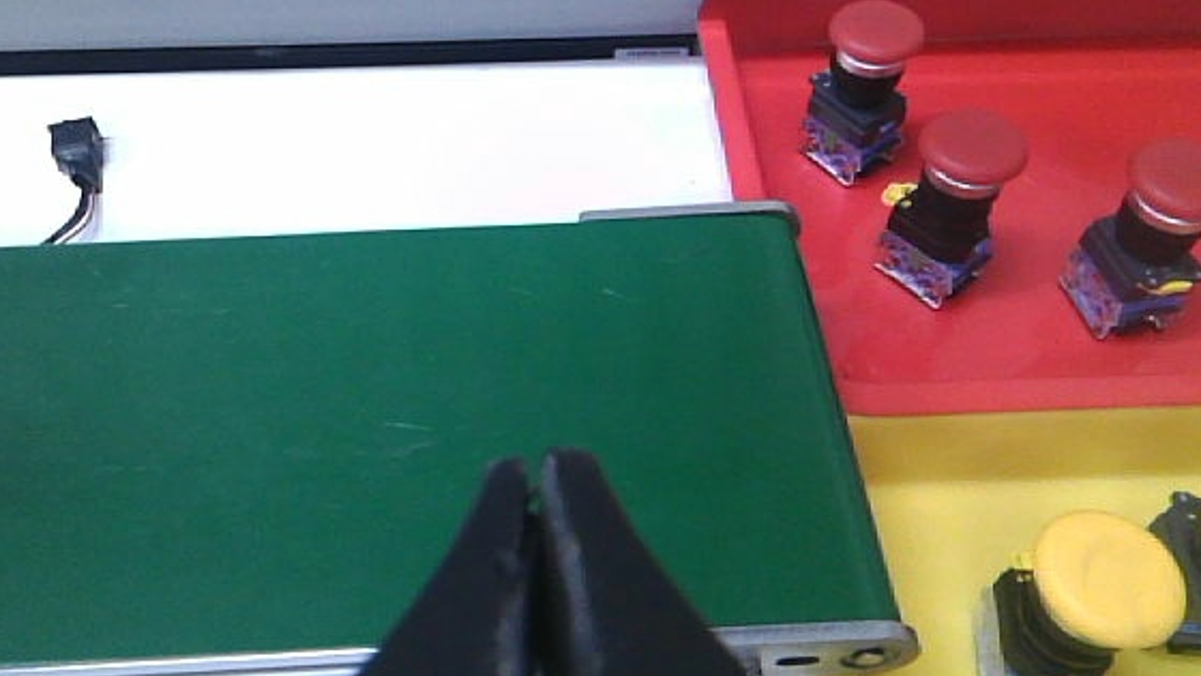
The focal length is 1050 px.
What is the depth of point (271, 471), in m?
0.32
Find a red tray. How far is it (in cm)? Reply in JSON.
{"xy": [1105, 65], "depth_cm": 52.4}
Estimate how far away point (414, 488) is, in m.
0.31
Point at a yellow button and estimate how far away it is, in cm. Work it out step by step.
Pixel: (1109, 584)
Endpoints: (1036, 580), (1182, 580)
Size in the image = 1182 - 1036 = 146 px
Real size ≈ 3.7 cm
Depth = focal length * real size / size in the image = 1050 * 3.7 / 146 = 26.6 cm
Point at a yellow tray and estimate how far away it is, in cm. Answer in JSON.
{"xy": [966, 488], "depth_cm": 37.9}
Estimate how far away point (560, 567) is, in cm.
8.8
